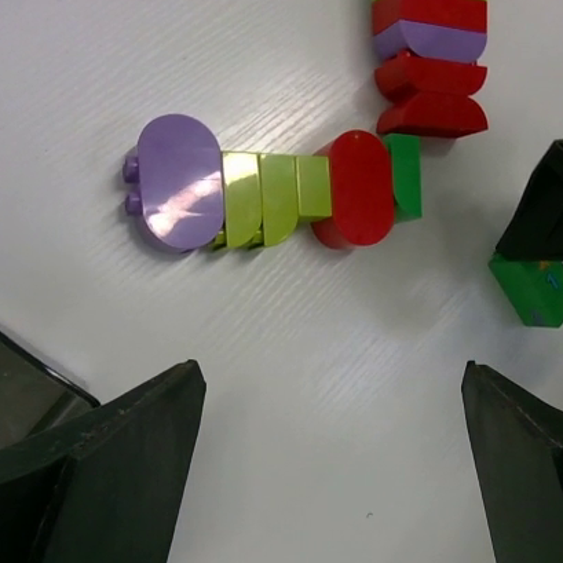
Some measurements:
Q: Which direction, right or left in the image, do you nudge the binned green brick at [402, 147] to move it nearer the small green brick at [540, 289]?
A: right
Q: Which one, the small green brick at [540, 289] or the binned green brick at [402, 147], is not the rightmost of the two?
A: the binned green brick
